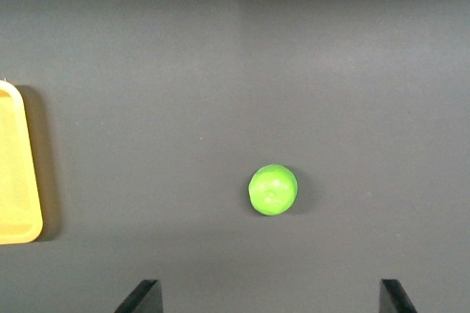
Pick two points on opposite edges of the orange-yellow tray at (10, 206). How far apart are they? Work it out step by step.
Physical span ≈ 26.4 cm
Opposite edges: (11, 84), (11, 243)
Span in pixels = 243 - 84 = 159 px
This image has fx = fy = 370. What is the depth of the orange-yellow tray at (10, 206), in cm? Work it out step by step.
Depth = focal length · physical span / span in pixels = 370 · 26.4 / 159 = 61.4 cm
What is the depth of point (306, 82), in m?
0.597
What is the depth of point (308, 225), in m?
0.630
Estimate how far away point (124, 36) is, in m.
0.592
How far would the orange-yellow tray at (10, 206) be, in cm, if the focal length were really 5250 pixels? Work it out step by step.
Depth = focal length · physical span / span in pixels = 5250 · 26.4 / 159 = 871.7 cm
